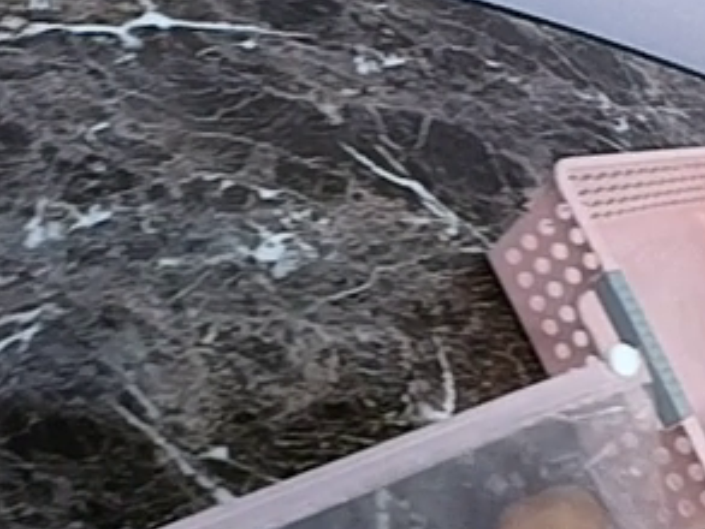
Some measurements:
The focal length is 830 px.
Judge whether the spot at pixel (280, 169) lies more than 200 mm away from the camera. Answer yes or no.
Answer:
yes
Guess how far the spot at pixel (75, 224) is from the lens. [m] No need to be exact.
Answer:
about 0.36 m
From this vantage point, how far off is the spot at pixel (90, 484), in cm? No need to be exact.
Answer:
about 30 cm
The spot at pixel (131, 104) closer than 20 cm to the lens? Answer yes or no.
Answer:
no
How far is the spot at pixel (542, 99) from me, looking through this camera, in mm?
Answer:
about 601 mm
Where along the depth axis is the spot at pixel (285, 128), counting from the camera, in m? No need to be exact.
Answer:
about 0.46 m
